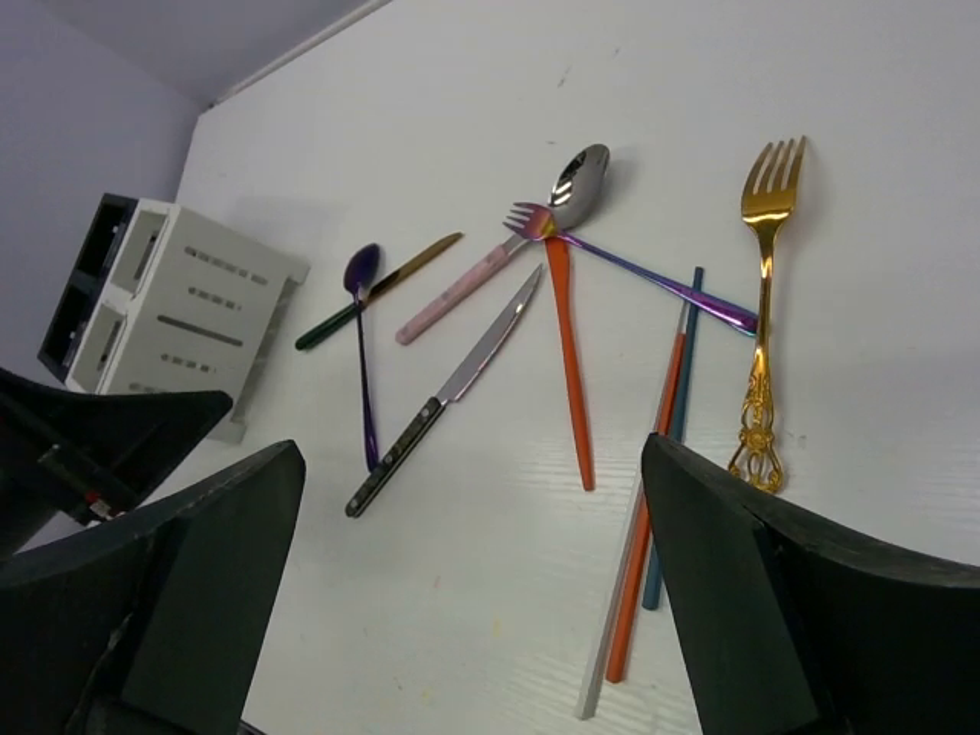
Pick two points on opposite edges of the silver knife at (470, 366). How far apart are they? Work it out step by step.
Real span ≈ 21.9 cm
Opposite edges: (348, 515), (538, 285)
Apparent span = √((538 - 348)² + (515 - 285)²) = 298 px
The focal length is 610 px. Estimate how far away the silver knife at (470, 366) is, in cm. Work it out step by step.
Distance = focal length · real span / apparent span = 610 · 21.9 / 298 = 44.8 cm
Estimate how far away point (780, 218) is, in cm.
29.4
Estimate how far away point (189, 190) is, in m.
0.830
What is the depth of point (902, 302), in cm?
27.4
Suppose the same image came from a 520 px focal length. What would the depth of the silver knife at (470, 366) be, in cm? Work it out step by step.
Distance = focal length · real span / apparent span = 520 · 21.9 / 298 = 38.2 cm
